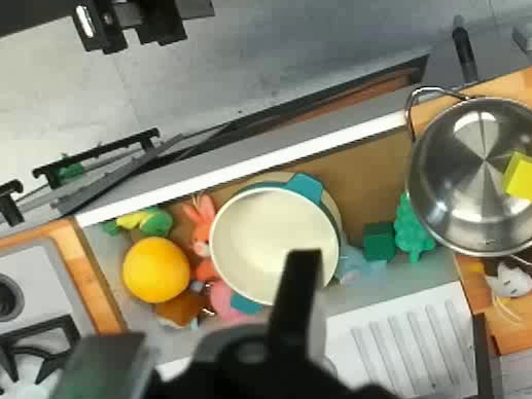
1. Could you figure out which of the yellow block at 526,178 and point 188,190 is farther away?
Depth comparison of the yellow block at 526,178 and point 188,190: the farther is point 188,190.
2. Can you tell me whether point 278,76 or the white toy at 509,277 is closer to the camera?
Depth-wise, of point 278,76 and the white toy at 509,277, the nearer is the white toy at 509,277.
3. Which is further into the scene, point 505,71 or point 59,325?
Ranking point 505,71 and point 59,325 by depth, the farther comes out as point 59,325.
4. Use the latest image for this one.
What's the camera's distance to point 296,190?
Point 296,190 appears at a camera distance of 72.3 cm.
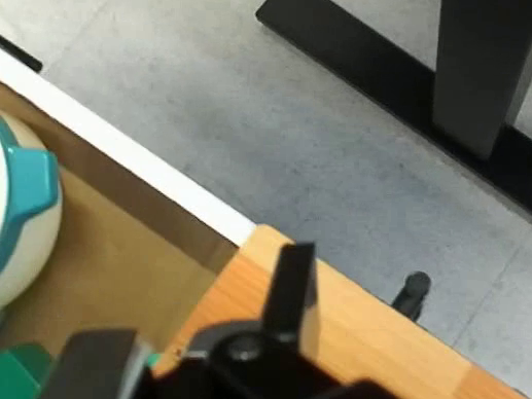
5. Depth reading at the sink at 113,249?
Judging by eye, the sink at 113,249 is 43.7 cm from the camera.
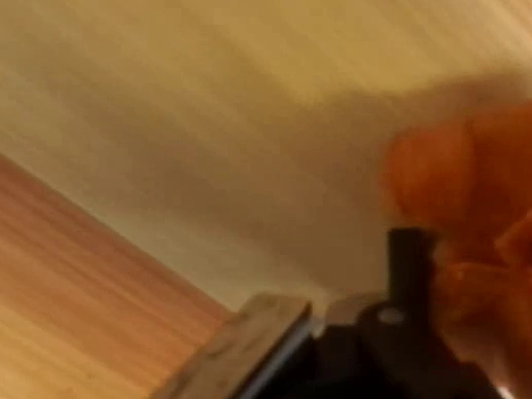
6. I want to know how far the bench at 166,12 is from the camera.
Judging by eye, the bench at 166,12 is 16.5 cm from the camera.
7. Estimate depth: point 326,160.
In this image, the depth of point 326,160 is roughly 17.6 cm.
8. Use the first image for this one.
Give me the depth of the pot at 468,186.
The pot at 468,186 sits 64.0 cm from the camera.
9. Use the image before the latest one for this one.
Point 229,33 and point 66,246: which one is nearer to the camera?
Looking at point 229,33 and point 66,246, what sits nearer the lens is point 66,246.
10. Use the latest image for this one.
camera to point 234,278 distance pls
Looking through the camera, point 234,278 is about 18.9 cm away.
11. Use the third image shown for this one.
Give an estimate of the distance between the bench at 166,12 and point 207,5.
The straight-line distance between the bench at 166,12 and point 207,5 is 0.9 cm.
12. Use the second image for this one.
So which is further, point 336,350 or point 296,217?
Comparing how far point 336,350 and point 296,217 are from the camera, the farther is point 296,217.
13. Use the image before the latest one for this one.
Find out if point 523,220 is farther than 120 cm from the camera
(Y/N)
N.
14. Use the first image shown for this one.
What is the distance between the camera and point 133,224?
The image puts point 133,224 at a depth of 77.6 cm.
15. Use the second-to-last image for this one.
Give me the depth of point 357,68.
Point 357,68 appears at a camera distance of 94.7 cm.
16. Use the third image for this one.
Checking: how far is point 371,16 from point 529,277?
The segment joining point 371,16 and point 529,277 has a length of 6.7 cm.
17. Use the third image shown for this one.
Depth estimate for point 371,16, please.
The distance between the lens and point 371,16 is 16.3 cm.
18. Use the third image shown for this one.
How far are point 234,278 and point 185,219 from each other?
The distance of point 234,278 from point 185,219 is about 1.9 cm.
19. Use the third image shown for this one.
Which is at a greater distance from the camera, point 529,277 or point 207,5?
Seen from the camera, of point 529,277 and point 207,5 the further one is point 207,5.
